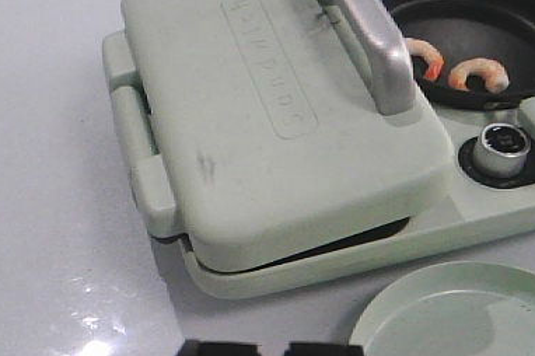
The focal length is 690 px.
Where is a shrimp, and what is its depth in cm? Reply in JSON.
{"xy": [489, 70], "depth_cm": 52.3}
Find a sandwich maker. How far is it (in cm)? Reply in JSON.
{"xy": [293, 152], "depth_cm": 40.6}
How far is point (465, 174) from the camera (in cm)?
46.1
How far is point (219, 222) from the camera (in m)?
0.387
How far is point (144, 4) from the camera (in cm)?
49.7
